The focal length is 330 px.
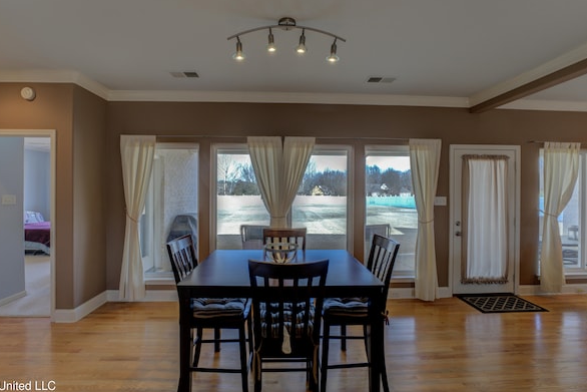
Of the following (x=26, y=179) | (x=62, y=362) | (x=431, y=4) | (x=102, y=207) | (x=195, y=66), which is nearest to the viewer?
(x=431, y=4)

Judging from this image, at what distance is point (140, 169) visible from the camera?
13.2 ft

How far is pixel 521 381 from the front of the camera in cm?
251

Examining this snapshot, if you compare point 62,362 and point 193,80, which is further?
point 193,80

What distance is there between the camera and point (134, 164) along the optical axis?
13.2 feet

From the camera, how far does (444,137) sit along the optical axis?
4.33 meters

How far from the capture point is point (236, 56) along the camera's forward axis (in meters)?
2.41

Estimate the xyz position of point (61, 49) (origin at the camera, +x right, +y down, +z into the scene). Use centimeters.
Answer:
(-207, -131, 287)

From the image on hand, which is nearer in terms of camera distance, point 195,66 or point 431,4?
point 431,4

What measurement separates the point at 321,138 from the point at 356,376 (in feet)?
8.83

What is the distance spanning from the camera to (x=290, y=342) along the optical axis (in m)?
2.05

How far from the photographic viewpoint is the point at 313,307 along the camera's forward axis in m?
2.77

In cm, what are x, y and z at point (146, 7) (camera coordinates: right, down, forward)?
(-101, -129, 221)

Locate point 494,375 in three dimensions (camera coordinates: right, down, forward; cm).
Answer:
(156, 139, 259)

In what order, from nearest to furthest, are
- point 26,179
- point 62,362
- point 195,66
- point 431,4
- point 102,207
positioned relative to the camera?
point 431,4 < point 62,362 < point 195,66 < point 102,207 < point 26,179

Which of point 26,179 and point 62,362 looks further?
point 26,179

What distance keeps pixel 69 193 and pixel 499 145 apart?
17.2 feet

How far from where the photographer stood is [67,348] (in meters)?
2.91

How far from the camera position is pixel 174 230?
4309mm

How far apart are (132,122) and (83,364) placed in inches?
107

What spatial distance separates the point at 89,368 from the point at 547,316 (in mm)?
4615

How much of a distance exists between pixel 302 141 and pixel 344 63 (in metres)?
1.18

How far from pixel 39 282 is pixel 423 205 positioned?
18.4 feet
